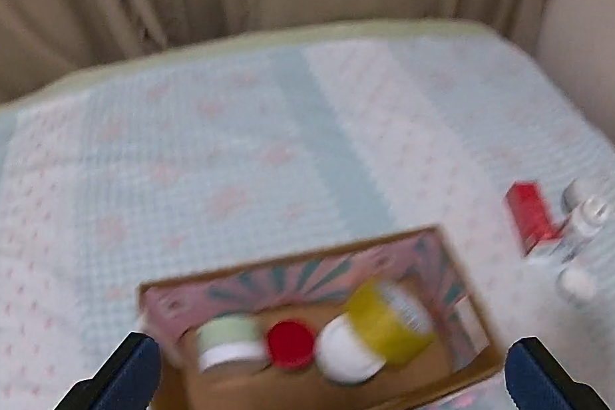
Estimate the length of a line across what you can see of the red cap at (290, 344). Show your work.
Actual span ≈ 5.7 cm
Opposite edges: (290, 319), (290, 371)
Span in pixels = 371 − 319 = 52 px
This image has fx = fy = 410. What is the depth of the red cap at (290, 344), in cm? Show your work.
Depth = focal length × actual span ÷ span in pixels = 410 × 5.7 ÷ 52 = 44.9 cm
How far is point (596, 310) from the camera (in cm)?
50.5
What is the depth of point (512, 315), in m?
0.502
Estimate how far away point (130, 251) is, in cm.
52.4
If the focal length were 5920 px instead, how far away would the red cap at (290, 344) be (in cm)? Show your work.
Depth = focal length × actual span ÷ span in pixels = 5920 × 5.7 ÷ 52 = 648.9 cm
